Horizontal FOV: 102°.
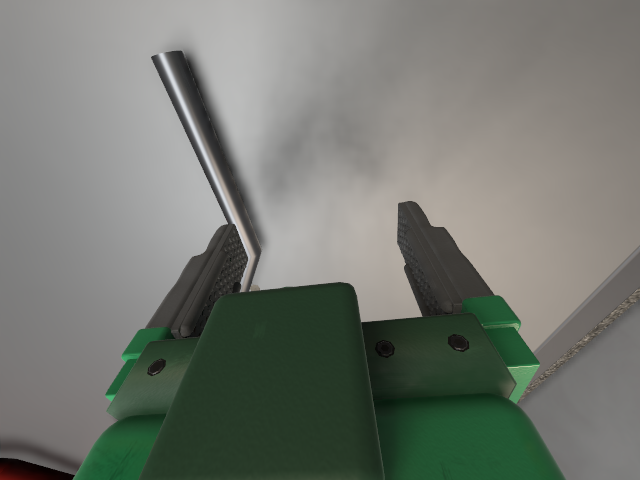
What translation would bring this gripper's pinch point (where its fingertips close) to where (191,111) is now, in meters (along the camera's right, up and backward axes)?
(-0.070, 0.067, 0.014)

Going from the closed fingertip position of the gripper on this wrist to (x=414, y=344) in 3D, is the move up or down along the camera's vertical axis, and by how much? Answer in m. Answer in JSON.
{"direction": "down", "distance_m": 0.030}

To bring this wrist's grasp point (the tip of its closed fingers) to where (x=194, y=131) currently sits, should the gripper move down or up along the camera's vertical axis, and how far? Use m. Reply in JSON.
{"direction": "up", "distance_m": 0.058}

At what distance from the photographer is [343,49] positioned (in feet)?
0.460

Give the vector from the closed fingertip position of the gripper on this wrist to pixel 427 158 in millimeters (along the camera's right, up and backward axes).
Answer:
(73, 50, -15)

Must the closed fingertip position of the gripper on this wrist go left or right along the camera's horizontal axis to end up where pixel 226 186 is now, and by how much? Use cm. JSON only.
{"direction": "left", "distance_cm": 6.0}

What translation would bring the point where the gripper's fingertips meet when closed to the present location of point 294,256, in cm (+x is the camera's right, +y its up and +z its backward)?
(-2.0, -1.8, -6.2)

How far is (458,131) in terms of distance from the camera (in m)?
0.163

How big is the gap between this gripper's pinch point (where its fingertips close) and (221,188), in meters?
0.070

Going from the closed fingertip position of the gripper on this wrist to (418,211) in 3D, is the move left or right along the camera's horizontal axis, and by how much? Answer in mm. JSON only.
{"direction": "right", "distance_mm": 52}

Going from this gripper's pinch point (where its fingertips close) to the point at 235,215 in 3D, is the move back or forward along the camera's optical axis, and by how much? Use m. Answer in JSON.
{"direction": "forward", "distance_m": 0.023}

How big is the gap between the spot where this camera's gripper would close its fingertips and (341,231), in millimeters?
51

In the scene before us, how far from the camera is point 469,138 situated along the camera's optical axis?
0.165 m

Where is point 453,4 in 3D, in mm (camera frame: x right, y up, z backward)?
(67, 117, -130)

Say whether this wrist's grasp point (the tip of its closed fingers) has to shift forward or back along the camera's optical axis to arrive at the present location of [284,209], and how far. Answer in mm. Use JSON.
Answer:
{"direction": "forward", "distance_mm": 37}

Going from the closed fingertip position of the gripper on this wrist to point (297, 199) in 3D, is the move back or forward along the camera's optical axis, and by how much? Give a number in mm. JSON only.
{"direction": "forward", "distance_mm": 32}

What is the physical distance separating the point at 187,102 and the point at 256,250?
0.344 ft

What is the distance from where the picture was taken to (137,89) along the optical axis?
15.2 centimetres
